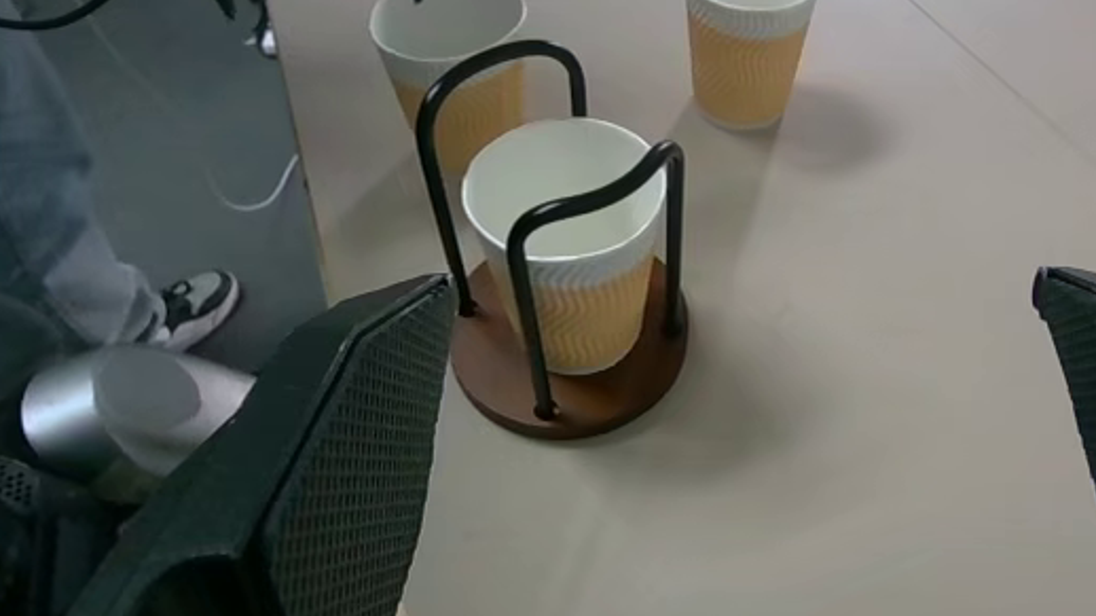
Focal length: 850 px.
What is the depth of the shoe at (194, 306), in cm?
129.2
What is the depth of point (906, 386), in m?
0.35
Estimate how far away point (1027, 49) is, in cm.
52.2
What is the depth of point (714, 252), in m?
0.40
